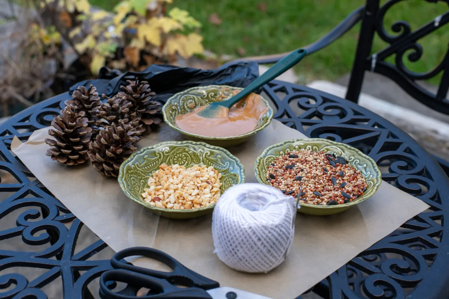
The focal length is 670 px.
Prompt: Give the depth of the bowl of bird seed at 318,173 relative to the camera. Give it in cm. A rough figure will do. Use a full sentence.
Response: The bowl of bird seed at 318,173 has a depth from the camera of 79 cm.

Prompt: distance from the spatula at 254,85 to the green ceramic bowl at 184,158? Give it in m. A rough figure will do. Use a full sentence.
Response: Taking depth into account, the spatula at 254,85 and the green ceramic bowl at 184,158 are 0.15 m apart.

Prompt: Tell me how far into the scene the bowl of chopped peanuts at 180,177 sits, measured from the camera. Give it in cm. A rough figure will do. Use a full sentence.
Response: From where the picture was taken, the bowl of chopped peanuts at 180,177 is about 79 cm away.

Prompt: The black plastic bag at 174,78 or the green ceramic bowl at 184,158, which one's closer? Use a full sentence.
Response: Comparing the green ceramic bowl at 184,158 and the black plastic bag at 174,78, the smaller distance from the camera belongs to the green ceramic bowl.

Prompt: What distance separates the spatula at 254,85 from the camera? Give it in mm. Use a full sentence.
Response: The spatula at 254,85 sits 910 mm from the camera.

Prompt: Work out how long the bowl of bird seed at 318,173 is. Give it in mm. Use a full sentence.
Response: The longest side of the bowl of bird seed at 318,173 is approximately 151 mm.

